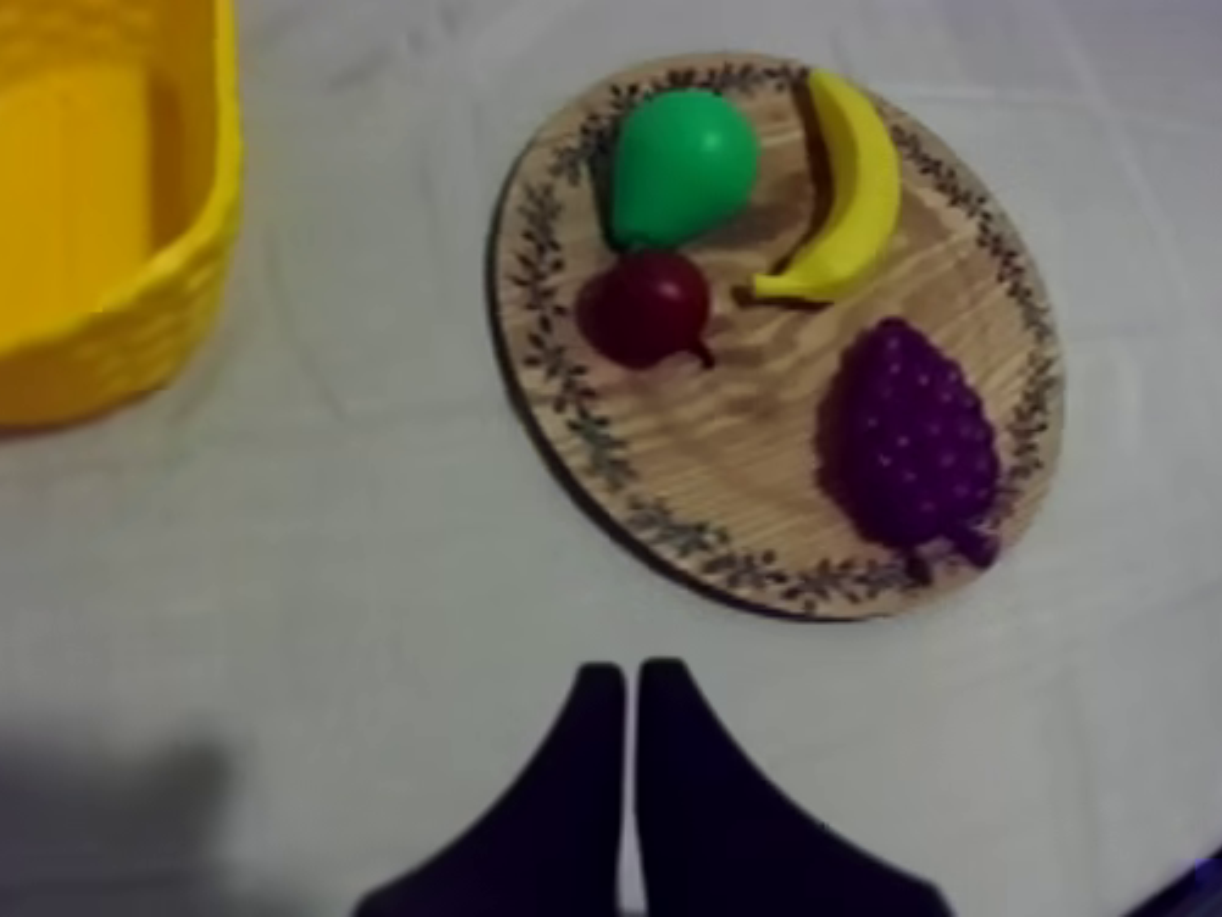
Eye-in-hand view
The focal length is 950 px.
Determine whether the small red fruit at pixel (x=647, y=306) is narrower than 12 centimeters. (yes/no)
Yes.
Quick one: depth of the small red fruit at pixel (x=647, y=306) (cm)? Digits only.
41.4
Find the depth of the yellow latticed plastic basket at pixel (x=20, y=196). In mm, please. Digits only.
386
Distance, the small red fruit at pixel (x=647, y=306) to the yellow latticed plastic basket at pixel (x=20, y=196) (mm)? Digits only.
314
